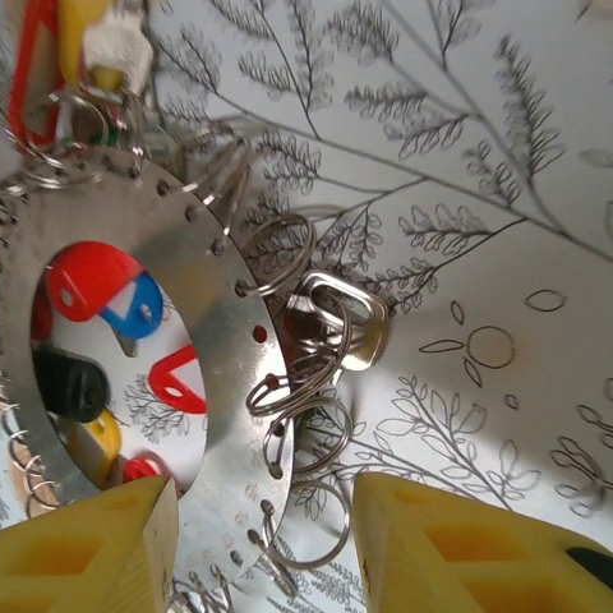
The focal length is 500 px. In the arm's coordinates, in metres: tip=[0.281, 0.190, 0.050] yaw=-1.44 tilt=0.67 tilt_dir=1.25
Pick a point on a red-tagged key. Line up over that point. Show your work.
Red-tagged key: at (183, 399)
Going straight down, the gripper lands at: (351, 429)
Offset right in the picture ≈ -0.051 m
Offset up in the picture ≈ 0.000 m
Picture right, in the arm's axes = (cos(yaw), sin(yaw)) = (cos(-1.44), sin(-1.44)) = (0.130, -0.991)
Picture up, in the arm's axes = (-sin(yaw), cos(yaw)) = (0.991, 0.130)
Move = offset right × picture right + offset up × picture up = -0.051 × (0.130, -0.991) + 0.000 × (0.991, 0.130) = (-0.007, 0.051) m
New position = tip + move = (0.281, 0.190) + (-0.007, 0.051) = (0.274, 0.241) m
Length of the move = √((-0.007)² + 0.051²) = 0.051 m
Already lined up (within 0.02 m)? 0.051 ≥ 0.02, so no
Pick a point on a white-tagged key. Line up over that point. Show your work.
White-tagged key: at (115, 44)
Going straight down, the gripper lands at: (351, 429)
Offset right in the picture ≈ -0.069 m
Offset up in the picture ≈ 0.101 m
Picture right, in the arm's axes = (cos(yaw), sin(yaw)) = (cos(-1.44), sin(-1.44)) = (0.130, -0.991)
Picture up, in the arm's axes = (-sin(yaw), cos(yaw)) = (0.991, 0.130)
Move = offset right × picture right + offset up × picture up = -0.069 × (0.130, -0.991) + 0.101 × (0.991, 0.130) = (0.091, 0.082) m
New position = tip + move = (0.281, 0.190) + (0.091, 0.082) = (0.372, 0.272) m
Length of the move = √(0.091² + 0.082²) = 0.122 m
Already lined up (within 0.02 m)? 0.122 ≥ 0.02, so no
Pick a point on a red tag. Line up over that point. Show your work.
Red tag: at (38, 77)
Going straight down, the gripper lands at: (351, 429)
Offset right in the picture ≈ -0.094 m
Offset up in the picture ≈ 0.095 m
Picture right, in the arm's axes = (cos(yaw), sin(yaw)) = (cos(-1.44), sin(-1.44)) = (0.130, -0.991)
Picture up, in the arm's axes = (-sin(yaw), cos(yaw)) = (0.991, 0.130)
Move = offset right × picture right + offset up × picture up = -0.094 × (0.130, -0.991) + 0.095 × (0.991, 0.130) = (0.082, 0.106) m
New position = tip + move = (0.281, 0.190) + (0.082, 0.106) = (0.363, 0.296) m
Length of the move = √(0.082² + 0.106²) = 0.134 m
Already lined up (within 0.02 m)? 0.134 ≥ 0.02, so no
